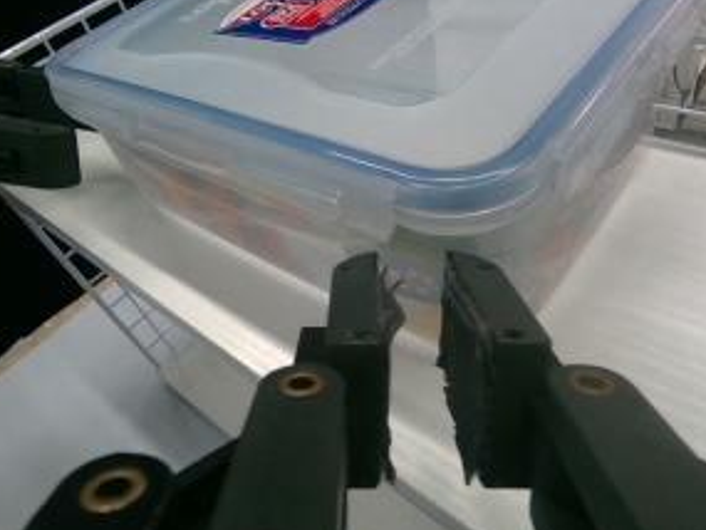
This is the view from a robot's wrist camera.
Who's farther from the camera here, the side latch at pixel (335, 199) or the surface at (65, 367)?
surface at (65, 367)
Find the depth of the surface at (6, 503). Use inches.
16
Which of these two is further from the camera: the surface at (139, 367), the surface at (149, 199)?
surface at (139, 367)
Depth reading at the surface at (117, 142) (inches)?
8
Which is more close to camera, the surface at (236, 179) or the surface at (640, 506)?
surface at (640, 506)
